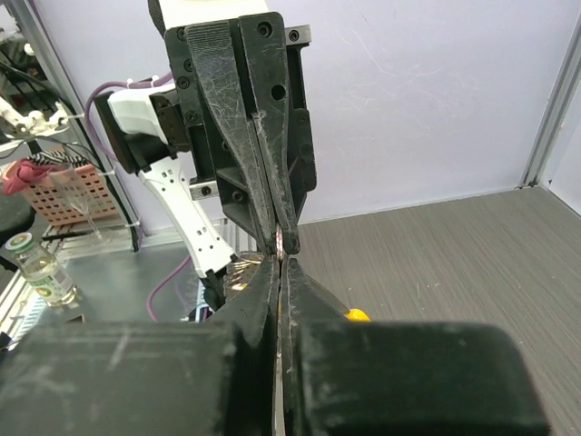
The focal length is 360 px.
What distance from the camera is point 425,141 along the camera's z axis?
0.831m

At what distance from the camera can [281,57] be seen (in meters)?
0.176

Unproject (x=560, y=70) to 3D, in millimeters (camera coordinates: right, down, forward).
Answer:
(585, -323, 751)

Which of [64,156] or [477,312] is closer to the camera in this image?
[477,312]

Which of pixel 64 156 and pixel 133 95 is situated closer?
pixel 133 95

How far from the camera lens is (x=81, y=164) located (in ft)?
2.534

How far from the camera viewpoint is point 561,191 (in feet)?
2.751

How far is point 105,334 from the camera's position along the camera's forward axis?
3.4 cm

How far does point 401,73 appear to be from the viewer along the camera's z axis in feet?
2.392

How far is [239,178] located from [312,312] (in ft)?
0.391

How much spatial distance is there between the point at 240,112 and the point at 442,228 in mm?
734

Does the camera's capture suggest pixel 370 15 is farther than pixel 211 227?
Yes

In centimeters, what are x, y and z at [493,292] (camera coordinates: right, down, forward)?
(38.2, 12.9, 65.1)

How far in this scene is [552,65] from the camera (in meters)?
0.745

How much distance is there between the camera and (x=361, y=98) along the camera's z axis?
29.72 inches

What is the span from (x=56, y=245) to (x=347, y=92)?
81.4 cm

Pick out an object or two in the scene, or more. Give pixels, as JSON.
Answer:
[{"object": "keyring", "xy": [280, 243]}]

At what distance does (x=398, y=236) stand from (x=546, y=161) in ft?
1.414
